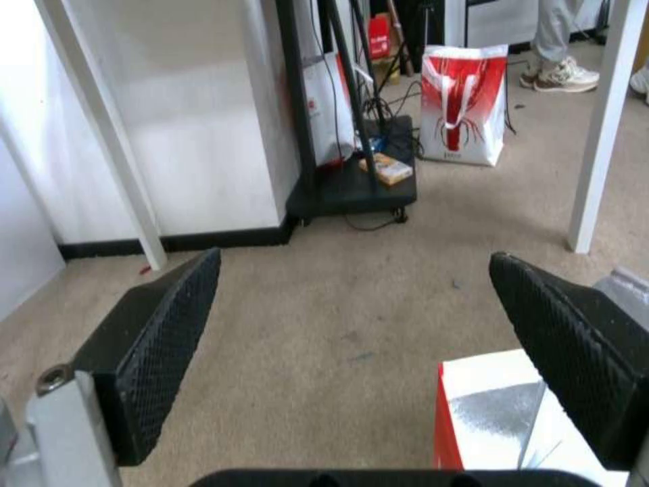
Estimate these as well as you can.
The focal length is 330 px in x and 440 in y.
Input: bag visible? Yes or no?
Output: Yes.
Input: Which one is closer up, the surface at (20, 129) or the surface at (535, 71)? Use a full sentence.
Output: The nearer to the camera, of the surface at (20, 129) and the surface at (535, 71), is the surface at (20, 129).
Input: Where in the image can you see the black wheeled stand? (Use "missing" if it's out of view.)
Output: (352, 189)
